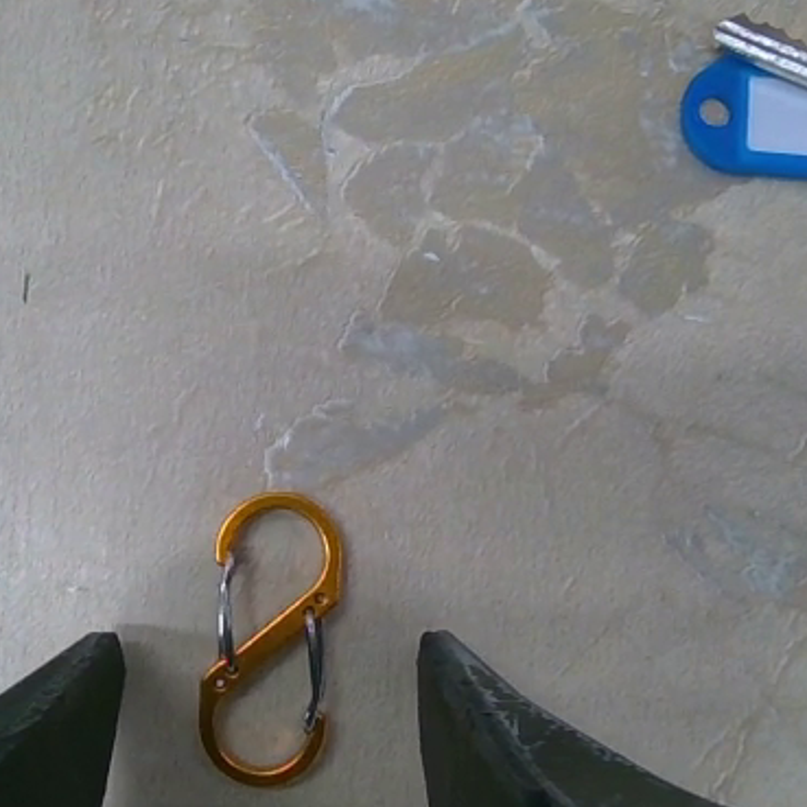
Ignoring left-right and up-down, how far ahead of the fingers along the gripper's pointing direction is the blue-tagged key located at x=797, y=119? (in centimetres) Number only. 7.4
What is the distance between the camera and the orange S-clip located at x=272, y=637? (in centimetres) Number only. 15.2
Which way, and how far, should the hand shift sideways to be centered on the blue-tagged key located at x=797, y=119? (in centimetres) right by 9.7
